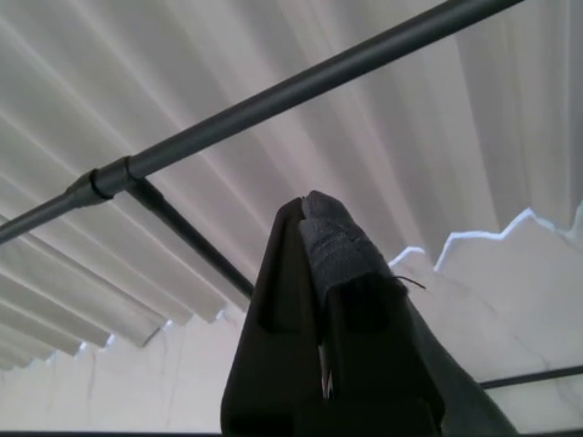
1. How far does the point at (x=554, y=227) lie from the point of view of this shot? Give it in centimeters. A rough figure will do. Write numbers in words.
one hundred thirty-one centimetres
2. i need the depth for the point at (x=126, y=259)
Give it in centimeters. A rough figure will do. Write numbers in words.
one hundred thirty-nine centimetres
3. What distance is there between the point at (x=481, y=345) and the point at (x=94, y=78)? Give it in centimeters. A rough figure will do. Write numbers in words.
one hundred thirty centimetres
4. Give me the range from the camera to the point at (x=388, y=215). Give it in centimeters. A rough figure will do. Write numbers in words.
one hundred thirty-five centimetres
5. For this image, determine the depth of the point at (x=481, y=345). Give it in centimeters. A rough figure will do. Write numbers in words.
one hundred twenty-one centimetres
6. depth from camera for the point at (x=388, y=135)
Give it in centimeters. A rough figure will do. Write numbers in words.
one hundred eight centimetres
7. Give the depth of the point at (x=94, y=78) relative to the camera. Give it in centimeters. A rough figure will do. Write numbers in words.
ninety-one centimetres
